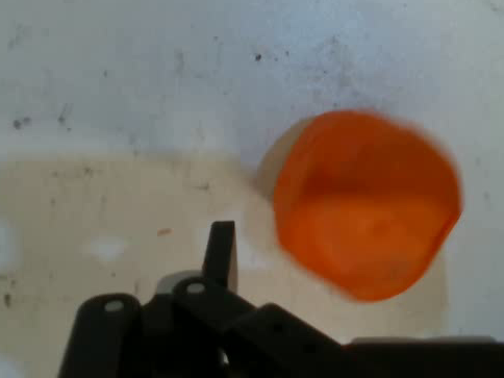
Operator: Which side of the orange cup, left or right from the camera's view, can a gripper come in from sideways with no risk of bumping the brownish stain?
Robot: right
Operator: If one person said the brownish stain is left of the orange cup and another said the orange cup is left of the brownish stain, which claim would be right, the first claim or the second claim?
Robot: the first claim
